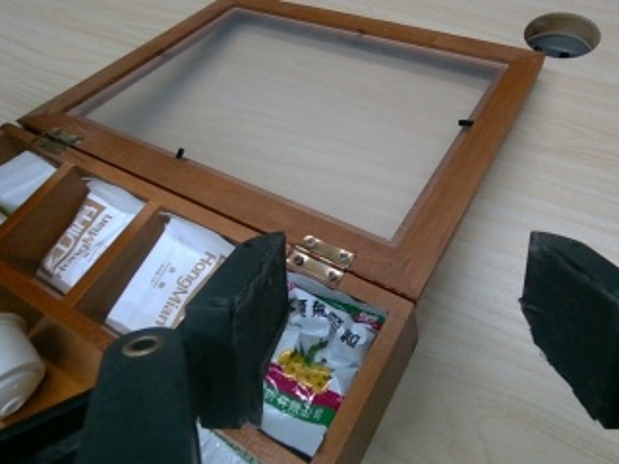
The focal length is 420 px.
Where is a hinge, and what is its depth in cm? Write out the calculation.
Position in the image: (322, 260)
Edge pixels: (295, 247), (346, 271)
Size in pixels = sqrt((346 - 295)^2 + (271 - 247)^2) = 56 px
Actual size ≈ 2.4 cm
Distance from the camera = focal length * actual size / size in pixels = 420 * 2.4 / 56 = 18.0 cm
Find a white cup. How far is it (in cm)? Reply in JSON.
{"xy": [2, 364], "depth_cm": 18.3}
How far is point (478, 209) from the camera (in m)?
0.231
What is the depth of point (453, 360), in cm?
19.4
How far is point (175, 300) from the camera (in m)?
0.180
